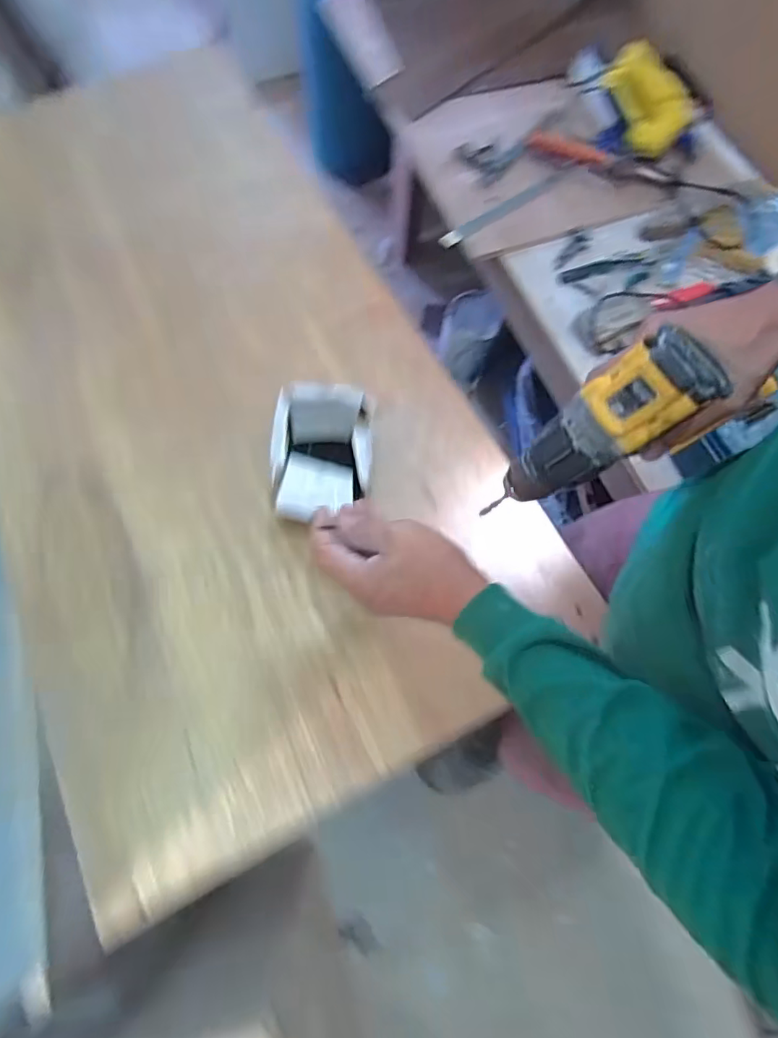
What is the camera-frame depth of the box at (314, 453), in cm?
59.6
